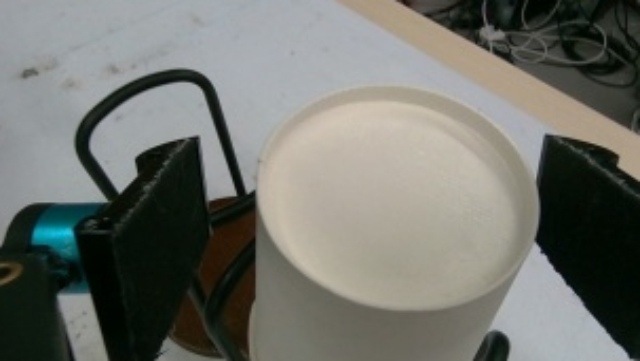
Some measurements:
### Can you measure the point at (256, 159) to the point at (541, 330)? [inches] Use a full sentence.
The point at (541, 330) lies at a distance from the point at (256, 159) of about 9 in.

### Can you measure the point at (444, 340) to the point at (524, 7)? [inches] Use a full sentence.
The point at (524, 7) lies at a distance from the point at (444, 340) of about 65 in.

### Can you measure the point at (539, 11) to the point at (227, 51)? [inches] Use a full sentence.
The point at (227, 51) lies at a distance from the point at (539, 11) of about 58 in.

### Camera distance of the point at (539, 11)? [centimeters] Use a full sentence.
In this image, the depth of the point at (539, 11) is roughly 154 cm.

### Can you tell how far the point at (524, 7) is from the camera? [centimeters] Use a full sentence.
The z-distance from the camera to the point at (524, 7) is 149 cm.

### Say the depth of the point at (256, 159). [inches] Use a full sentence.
Measured from the camera, the point at (256, 159) is 14 in away.

